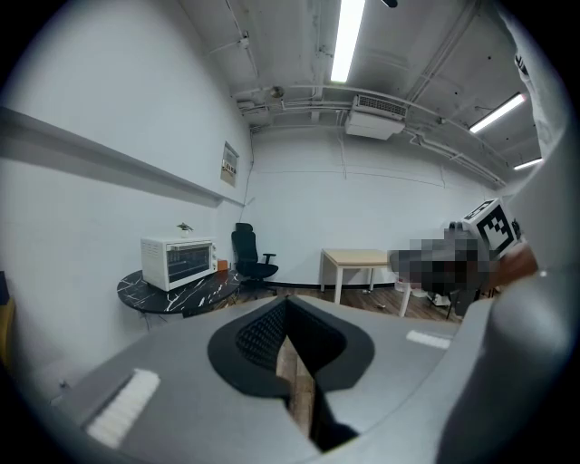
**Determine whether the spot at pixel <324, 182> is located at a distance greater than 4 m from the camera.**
No.

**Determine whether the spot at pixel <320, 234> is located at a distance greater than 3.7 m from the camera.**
No.

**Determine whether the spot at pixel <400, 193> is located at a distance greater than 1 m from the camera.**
Yes.

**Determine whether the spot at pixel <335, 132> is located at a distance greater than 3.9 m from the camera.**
No.

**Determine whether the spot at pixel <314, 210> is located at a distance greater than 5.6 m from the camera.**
No.

